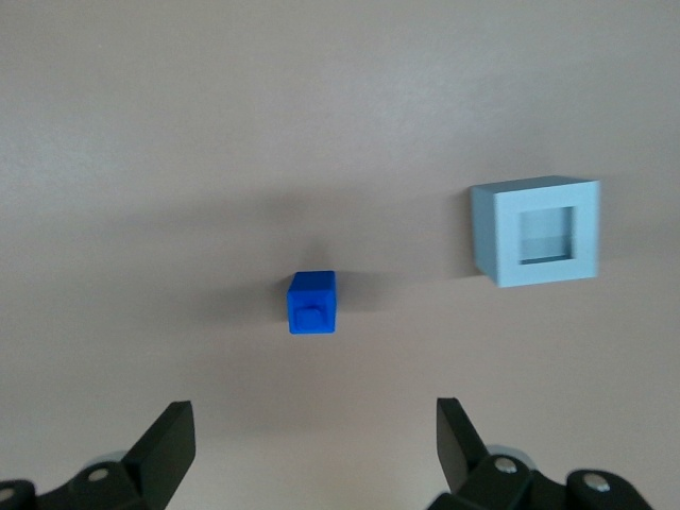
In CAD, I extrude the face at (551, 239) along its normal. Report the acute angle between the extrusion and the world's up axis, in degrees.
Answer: Around 4 deg
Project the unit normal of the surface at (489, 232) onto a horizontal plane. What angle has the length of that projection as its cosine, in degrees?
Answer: Around 1 deg
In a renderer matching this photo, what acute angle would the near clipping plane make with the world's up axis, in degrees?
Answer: Around 76 deg
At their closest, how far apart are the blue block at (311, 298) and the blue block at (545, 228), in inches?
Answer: Around 6 in
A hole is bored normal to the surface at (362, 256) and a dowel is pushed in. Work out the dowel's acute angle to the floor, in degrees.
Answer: Around 90 deg
